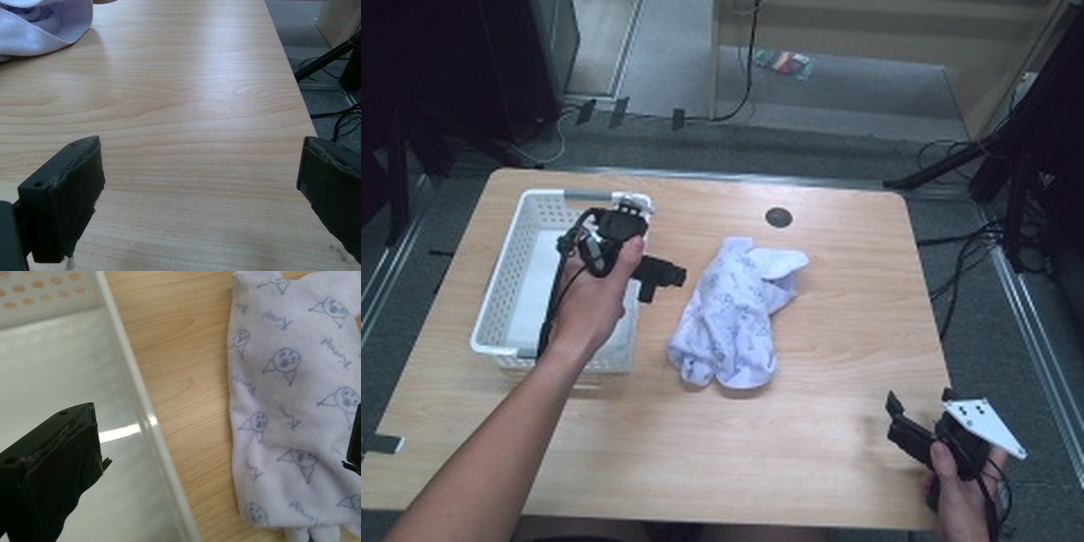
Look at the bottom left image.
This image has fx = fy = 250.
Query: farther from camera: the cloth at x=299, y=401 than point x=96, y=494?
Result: Nope
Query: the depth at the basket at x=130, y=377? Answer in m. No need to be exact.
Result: Approx. 0.17 m
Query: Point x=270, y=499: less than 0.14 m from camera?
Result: Nope
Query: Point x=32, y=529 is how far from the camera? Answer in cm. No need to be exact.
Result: Approx. 6 cm
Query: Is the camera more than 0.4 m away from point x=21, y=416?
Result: Nope
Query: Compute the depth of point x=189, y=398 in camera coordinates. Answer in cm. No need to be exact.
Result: Approx. 24 cm
